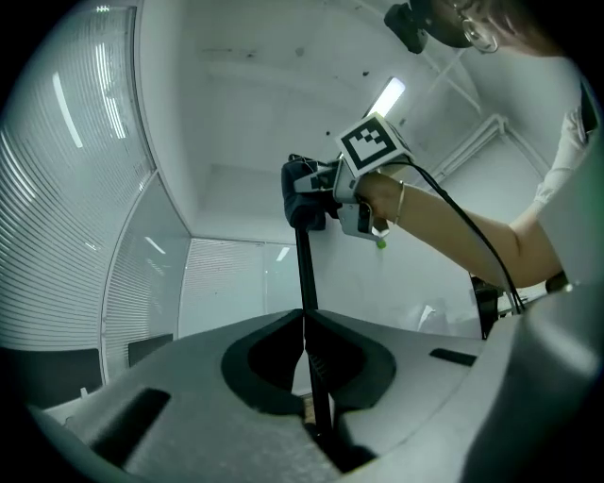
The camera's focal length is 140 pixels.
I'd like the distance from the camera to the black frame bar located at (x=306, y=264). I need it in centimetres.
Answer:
23.1 centimetres.
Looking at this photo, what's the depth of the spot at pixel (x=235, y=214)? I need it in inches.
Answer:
90.6 inches.
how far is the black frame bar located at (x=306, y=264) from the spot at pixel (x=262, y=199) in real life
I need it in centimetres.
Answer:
261.7 centimetres.
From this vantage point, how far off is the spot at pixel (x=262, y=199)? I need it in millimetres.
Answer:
2592 millimetres.
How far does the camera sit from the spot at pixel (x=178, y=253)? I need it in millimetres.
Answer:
1582 millimetres.
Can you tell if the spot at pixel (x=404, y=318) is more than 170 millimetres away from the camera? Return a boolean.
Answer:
True
